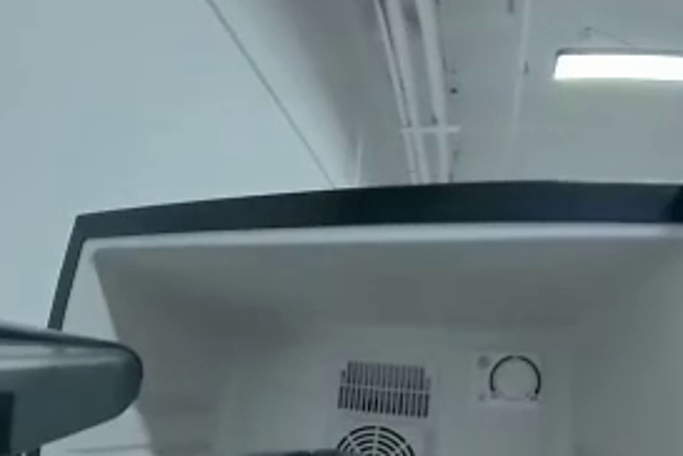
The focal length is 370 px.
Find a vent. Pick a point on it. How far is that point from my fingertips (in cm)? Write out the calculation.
Where the fingertips would meet: at (280, 440), depth ≈ 10.7 cm
Vent: at (374, 387), depth ≈ 35.6 cm
Forward = object depth - fingertip depth = 35.6 - 10.7 = 24.9 cm
Right of the fingertips ≈ 7.6 cm
Down from the fingertips ≈ 6.9 cm
Straight-line distance = √(forward² + right² + down²) = √(24.9² + 7.6² + 6.9²) = 26.9 cm
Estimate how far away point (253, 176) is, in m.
1.34
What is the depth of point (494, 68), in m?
2.59
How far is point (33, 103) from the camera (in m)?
0.61
